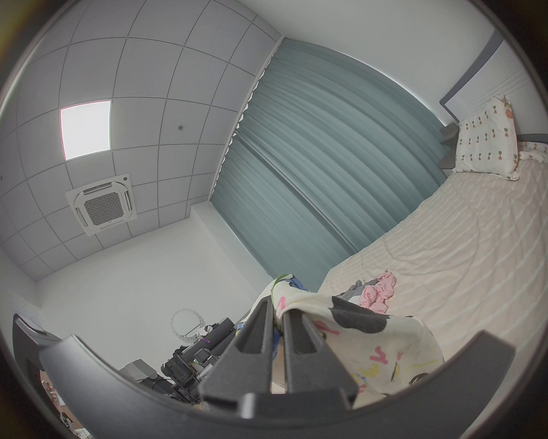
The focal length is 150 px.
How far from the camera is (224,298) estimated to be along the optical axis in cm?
241.3

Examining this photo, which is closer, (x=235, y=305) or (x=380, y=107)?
(x=380, y=107)

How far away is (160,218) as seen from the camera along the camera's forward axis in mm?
2427

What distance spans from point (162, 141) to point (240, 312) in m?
2.945

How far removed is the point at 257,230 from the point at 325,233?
1.203 metres

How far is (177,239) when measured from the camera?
104.01 inches

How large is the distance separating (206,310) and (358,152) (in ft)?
10.214

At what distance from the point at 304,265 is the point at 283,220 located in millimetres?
779

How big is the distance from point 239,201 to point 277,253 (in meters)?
1.126

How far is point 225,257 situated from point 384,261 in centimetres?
247.3

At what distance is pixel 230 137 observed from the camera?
2246 millimetres

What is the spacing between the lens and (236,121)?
81.11 inches

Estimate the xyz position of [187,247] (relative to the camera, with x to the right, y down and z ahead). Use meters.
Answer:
(-1.713, 0.553, 2.651)

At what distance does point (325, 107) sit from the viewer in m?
1.346

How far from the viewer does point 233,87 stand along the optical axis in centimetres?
154.9

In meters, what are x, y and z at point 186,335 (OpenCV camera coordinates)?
(-1.340, 1.788, 1.700)

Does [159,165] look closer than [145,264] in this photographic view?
Yes

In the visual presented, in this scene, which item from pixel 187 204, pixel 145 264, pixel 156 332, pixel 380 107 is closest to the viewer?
pixel 380 107

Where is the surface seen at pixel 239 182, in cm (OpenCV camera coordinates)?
(-58.5, -63.8, 246.3)

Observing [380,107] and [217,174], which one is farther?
[217,174]

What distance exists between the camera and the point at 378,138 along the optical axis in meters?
1.163

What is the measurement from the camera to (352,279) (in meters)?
1.036

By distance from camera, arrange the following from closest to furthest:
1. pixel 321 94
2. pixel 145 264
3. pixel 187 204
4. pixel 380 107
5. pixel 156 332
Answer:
pixel 380 107 < pixel 321 94 < pixel 156 332 < pixel 145 264 < pixel 187 204
